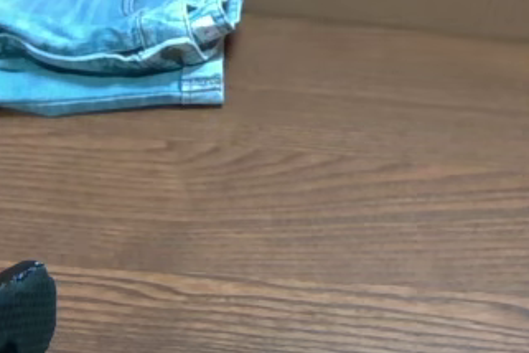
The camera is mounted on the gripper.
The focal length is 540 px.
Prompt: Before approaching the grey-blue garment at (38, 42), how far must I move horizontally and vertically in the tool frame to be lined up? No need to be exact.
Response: Left: 21 centimetres, down: 7 centimetres.

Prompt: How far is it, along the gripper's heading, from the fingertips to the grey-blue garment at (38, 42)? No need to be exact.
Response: 32 centimetres.

